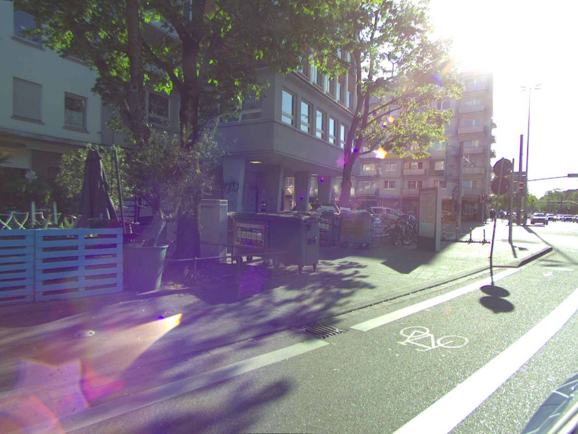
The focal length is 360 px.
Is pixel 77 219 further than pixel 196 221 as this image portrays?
No

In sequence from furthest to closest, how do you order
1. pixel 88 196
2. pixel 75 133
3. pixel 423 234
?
1. pixel 75 133
2. pixel 423 234
3. pixel 88 196

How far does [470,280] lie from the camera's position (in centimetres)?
835

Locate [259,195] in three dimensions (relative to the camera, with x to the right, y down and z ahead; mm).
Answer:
(-2320, -1635, 28356)

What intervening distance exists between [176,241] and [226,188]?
11.9 metres

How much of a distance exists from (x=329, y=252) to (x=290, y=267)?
11.4 ft

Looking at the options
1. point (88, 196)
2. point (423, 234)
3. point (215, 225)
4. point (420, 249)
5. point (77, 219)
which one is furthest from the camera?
point (423, 234)

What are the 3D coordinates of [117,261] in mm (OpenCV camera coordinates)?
(-2761, 684, 5695)

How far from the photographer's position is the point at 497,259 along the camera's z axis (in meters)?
11.3

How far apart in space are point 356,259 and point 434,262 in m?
2.30

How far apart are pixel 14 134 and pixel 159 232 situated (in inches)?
422

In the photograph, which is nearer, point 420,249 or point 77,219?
point 77,219

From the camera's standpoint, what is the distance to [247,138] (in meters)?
18.2

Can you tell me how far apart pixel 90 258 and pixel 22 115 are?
40.0 ft

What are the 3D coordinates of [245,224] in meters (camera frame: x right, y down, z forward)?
(-1.13, 0.19, 9.30)

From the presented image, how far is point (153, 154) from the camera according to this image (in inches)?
239

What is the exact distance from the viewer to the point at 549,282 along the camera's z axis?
8.36 m

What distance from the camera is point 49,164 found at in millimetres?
14837

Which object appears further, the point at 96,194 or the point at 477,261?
the point at 477,261

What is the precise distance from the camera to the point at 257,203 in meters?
28.2

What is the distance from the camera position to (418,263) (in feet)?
33.8

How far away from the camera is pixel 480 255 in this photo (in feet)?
39.5

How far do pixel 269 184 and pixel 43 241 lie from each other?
59.9 ft
